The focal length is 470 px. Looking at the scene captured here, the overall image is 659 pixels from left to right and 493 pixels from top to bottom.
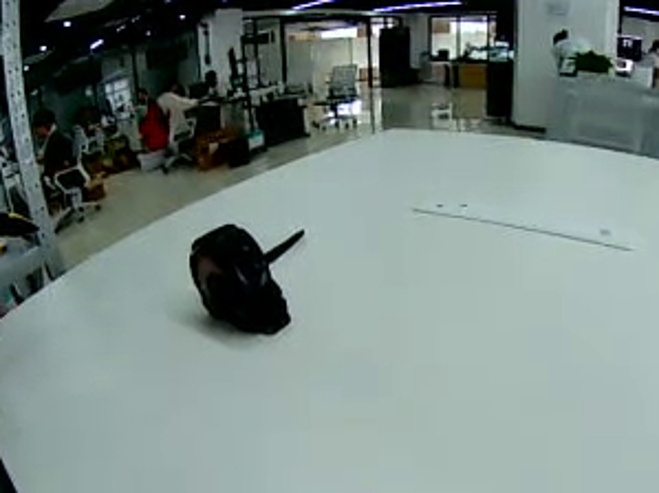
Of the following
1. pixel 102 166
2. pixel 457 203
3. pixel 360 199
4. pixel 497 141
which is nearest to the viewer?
pixel 457 203

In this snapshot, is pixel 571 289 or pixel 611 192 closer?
pixel 571 289

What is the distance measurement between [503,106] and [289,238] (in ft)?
18.66

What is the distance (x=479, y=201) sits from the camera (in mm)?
658

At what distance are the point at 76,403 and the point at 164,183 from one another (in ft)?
14.81

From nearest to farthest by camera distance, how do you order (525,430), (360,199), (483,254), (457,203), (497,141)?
(525,430)
(483,254)
(457,203)
(360,199)
(497,141)

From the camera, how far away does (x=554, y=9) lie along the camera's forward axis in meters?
4.64

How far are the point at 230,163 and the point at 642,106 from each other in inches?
156.86

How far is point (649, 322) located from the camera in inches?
13.08

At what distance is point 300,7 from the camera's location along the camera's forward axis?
21.613ft

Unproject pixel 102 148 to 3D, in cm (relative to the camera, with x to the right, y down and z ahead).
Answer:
(-304.5, -139.6, 558.8)

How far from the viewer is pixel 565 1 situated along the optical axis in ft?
14.87

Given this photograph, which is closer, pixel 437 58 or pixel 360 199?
pixel 360 199

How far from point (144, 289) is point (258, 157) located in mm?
4469

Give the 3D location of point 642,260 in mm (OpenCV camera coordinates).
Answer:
(347, 3, 440)

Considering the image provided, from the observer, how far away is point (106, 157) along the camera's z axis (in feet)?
18.25

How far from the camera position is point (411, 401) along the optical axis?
29.9 centimetres

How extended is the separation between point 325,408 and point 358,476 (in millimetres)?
67

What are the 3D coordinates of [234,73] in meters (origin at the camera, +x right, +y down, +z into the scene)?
(-1.269, -2.167, 5.510)

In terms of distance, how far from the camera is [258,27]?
636.2 cm

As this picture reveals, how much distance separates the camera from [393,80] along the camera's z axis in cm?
626.3

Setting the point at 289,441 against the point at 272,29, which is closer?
the point at 289,441

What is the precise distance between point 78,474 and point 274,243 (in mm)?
383
